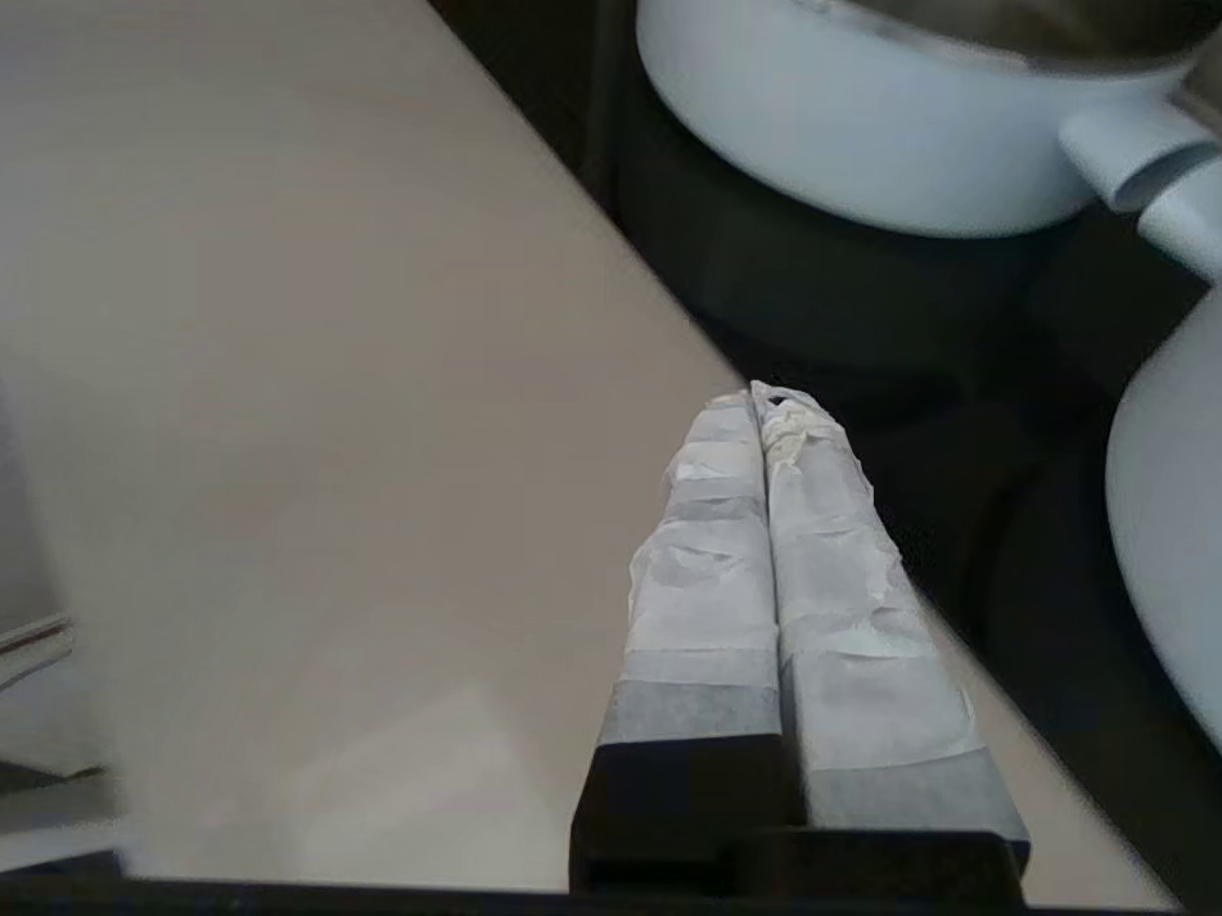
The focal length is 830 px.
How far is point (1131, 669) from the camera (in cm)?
31.9
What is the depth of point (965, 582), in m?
0.332
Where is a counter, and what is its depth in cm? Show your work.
Position in the image: (292, 378)
Edge pixels: (31, 495), (681, 311)
Apparent size = √((681 − 31)² + (495 − 311)²) = 676 px
Real size ≈ 26.5 cm
Distance = focal length × real size ÷ apparent size = 830 × 26.5 ÷ 676 = 32.5 cm
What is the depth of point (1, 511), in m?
0.284
